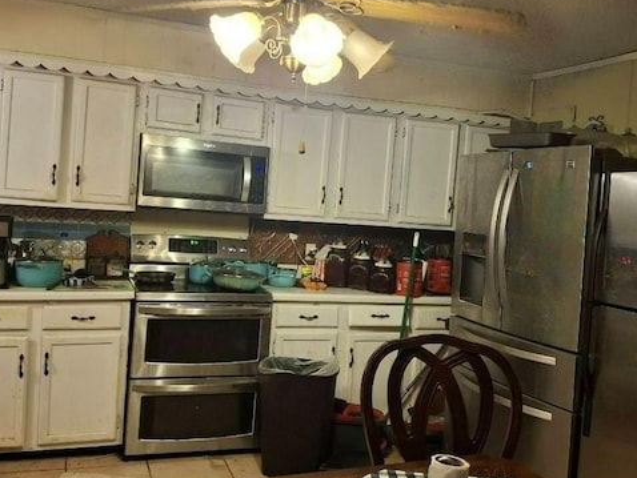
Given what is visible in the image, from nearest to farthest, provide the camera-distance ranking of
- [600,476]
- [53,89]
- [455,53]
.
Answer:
[600,476] < [53,89] < [455,53]

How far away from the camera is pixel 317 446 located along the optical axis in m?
3.16

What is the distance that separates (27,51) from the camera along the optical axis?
3207 millimetres

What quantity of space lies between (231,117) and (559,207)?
6.01 ft

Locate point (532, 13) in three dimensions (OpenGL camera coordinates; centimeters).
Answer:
(102, 107, -294)

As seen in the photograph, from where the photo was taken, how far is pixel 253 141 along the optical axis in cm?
360

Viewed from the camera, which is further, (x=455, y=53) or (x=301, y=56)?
(x=455, y=53)

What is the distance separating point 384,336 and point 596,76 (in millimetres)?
2049

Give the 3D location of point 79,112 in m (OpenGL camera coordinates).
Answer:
(-1.27, 0.67, -3.23)

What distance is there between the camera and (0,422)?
9.87 ft

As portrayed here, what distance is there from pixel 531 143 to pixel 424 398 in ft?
5.50

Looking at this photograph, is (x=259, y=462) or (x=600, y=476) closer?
(x=600, y=476)

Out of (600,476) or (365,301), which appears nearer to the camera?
(600,476)

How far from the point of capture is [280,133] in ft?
12.0

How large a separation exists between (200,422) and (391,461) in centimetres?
104

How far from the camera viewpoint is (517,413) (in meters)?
1.89

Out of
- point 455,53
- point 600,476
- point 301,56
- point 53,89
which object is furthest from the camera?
point 455,53

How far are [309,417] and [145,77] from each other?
198cm

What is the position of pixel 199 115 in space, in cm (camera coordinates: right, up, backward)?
(-68, 70, -348)

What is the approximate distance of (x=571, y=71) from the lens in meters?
3.98

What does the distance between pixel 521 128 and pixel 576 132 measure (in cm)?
27

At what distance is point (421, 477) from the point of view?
160cm

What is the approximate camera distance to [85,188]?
3.27 metres
